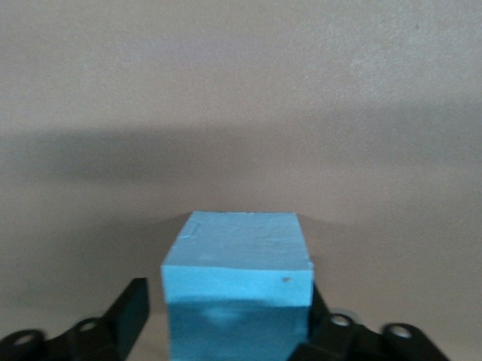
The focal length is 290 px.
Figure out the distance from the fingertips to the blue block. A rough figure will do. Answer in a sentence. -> The distance separating the blue block from the fingertips is 6cm.
